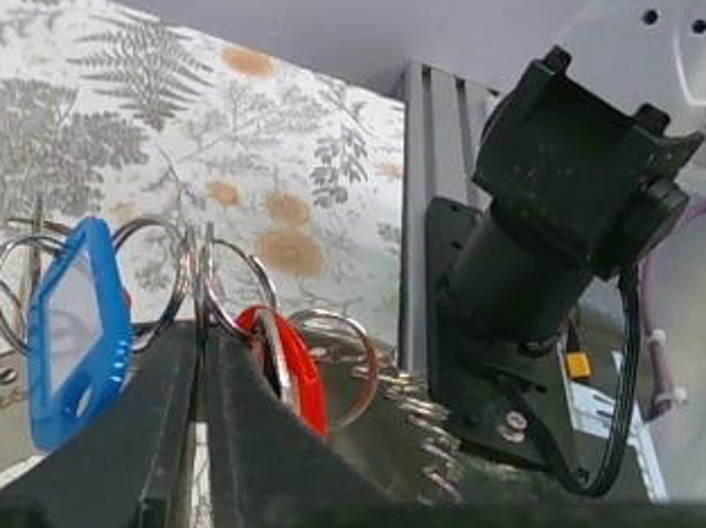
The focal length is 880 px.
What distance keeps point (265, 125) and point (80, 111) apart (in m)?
0.126

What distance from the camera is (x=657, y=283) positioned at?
597 mm

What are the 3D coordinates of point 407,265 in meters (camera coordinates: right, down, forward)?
(0.030, 0.000, 0.515)

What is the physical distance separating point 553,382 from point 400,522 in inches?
17.46

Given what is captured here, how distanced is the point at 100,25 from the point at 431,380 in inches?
14.05

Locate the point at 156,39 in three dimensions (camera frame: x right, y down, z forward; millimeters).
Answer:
(-142, -163, 621)

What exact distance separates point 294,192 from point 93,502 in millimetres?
461

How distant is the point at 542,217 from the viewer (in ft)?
1.358

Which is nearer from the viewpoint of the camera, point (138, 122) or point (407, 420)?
point (407, 420)

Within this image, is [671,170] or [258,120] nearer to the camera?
[671,170]

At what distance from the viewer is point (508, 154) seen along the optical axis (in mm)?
416

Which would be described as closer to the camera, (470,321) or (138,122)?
(470,321)

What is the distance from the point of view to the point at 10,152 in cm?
45.8

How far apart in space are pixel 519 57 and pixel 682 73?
0.381 meters

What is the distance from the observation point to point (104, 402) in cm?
11.5

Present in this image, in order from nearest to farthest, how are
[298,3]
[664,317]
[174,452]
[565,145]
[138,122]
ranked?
[174,452] < [565,145] < [138,122] < [664,317] < [298,3]

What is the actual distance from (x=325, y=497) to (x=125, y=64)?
54.1cm

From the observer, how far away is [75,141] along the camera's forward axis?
48.8 centimetres

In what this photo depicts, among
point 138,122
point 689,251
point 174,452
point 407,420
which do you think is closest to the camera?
point 174,452

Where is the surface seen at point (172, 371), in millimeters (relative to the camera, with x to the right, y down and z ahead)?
(-24, 14, 117)

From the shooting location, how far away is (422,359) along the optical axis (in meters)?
0.452

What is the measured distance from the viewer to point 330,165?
1.871 ft

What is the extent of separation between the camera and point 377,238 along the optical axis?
0.527m
